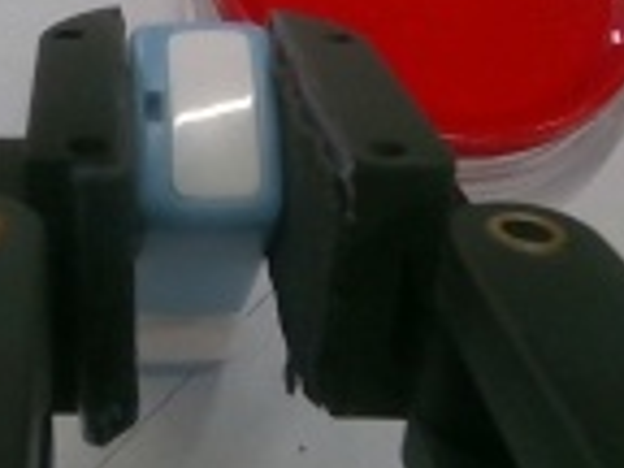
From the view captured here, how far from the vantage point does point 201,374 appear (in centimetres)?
13.9

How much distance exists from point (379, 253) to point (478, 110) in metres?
0.070

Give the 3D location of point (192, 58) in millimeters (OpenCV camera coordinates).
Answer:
(-14, -20, 105)

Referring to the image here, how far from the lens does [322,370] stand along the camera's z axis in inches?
3.72

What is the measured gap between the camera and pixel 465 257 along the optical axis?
8.0 centimetres

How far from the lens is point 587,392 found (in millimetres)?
66

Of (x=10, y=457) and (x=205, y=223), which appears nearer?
(x=10, y=457)

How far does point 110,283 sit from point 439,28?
0.294 ft

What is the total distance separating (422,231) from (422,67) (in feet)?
0.232

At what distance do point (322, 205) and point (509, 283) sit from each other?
2.0 centimetres

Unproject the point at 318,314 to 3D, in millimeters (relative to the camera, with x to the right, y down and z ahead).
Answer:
(0, 8, 93)

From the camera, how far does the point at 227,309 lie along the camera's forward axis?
11.8 cm

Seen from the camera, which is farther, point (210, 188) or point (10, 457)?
point (210, 188)

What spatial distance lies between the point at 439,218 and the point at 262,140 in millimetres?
24

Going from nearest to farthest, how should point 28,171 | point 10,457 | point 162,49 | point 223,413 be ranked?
1. point 10,457
2. point 28,171
3. point 162,49
4. point 223,413

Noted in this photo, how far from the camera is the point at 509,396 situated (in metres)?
0.071

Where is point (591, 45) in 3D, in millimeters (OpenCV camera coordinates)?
(44, -31, 161)

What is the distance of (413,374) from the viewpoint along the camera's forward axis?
0.312ft

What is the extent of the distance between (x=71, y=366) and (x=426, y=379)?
0.108 feet

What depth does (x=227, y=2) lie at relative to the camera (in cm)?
14.8

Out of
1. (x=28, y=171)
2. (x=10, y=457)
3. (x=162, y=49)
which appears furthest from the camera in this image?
(x=162, y=49)

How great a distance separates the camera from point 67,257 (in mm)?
84

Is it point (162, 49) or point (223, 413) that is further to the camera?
point (223, 413)
